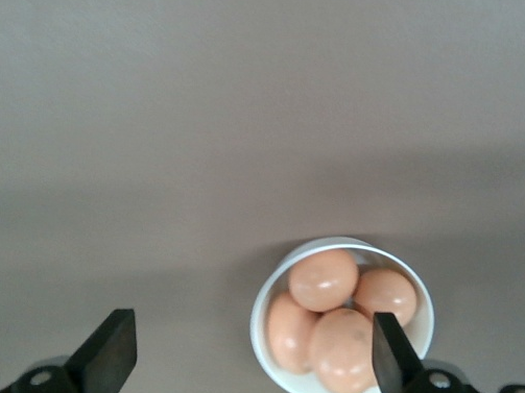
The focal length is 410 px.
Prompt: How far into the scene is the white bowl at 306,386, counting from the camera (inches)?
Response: 10.7in.

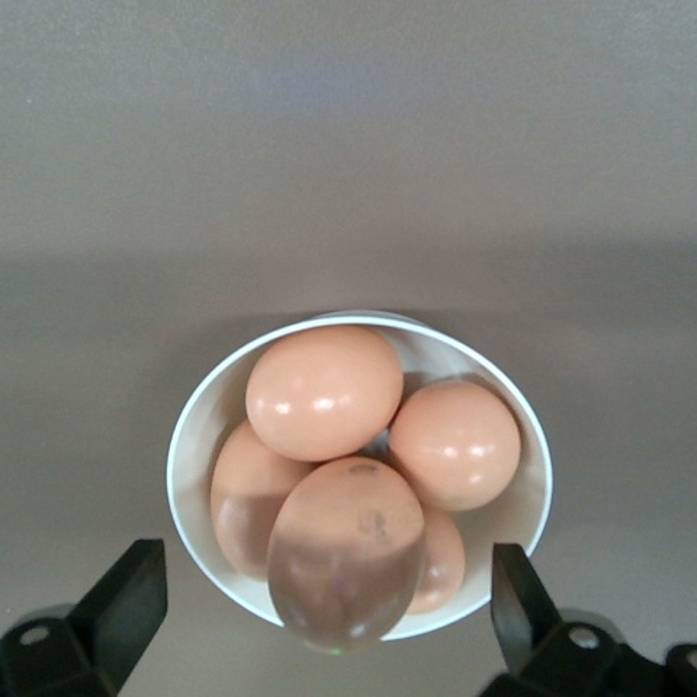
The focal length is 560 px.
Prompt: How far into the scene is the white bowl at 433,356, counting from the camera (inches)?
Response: 7.2in.

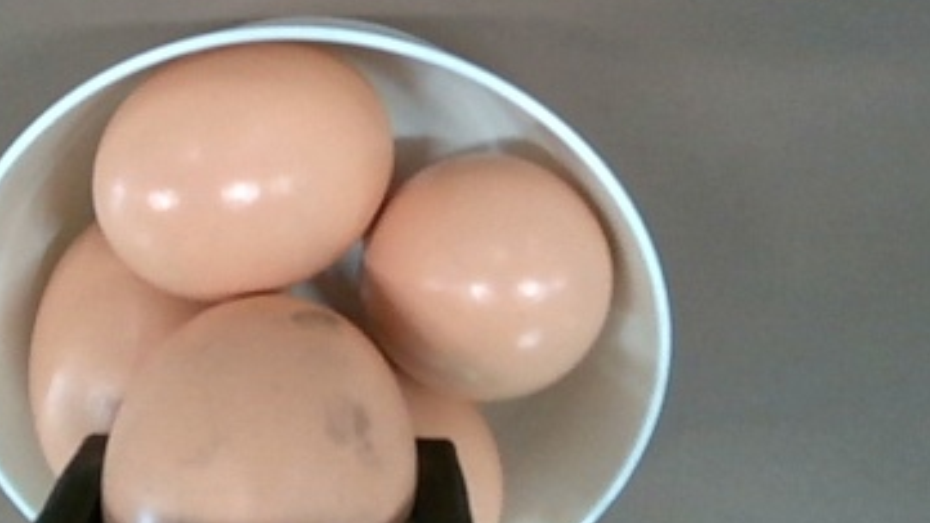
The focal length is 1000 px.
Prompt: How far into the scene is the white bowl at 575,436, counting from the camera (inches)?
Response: 7.0in.

